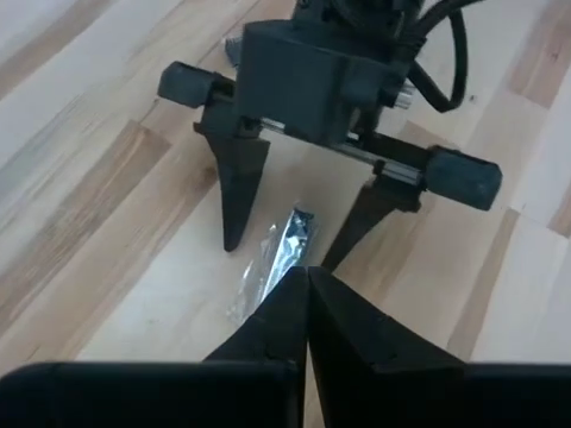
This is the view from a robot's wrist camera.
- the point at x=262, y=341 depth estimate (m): 0.063
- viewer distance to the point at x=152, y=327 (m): 0.224
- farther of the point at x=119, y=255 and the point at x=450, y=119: point at x=450, y=119
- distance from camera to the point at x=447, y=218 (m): 0.265
